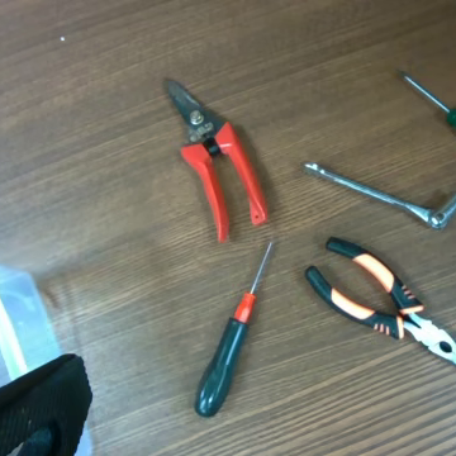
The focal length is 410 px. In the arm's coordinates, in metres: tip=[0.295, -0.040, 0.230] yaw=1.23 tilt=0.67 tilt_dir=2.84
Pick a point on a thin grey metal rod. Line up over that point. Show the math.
Thin grey metal rod: pixel (414, 84)
Spot straight below the gripper: (297, 343)
Error right in the image ≈ 0.108 m
Error up in the image ≈ 0.230 m
Image right, in the arm's axes = (cos(yaw), sin(yaw)) = (cos(1.23), sin(1.23)) = (0.334, 0.942)
Image up, in the arm's axes = (-sin(yaw), cos(yaw)) = (-0.942, 0.334)
Move = error right · image right + error up · image up = 0.108 · (0.334, 0.942) + 0.230 · (-0.942, 0.334) = (-0.181, 0.179) m
New position = tip + move = (0.295, -0.040) + (-0.181, 0.179) = (0.114, 0.139) m
Distance to move = √((-0.181)² + 0.179²) = 0.255 m
Lined up already (within 0.02 m)? 0.255 ≥ 0.02, so no
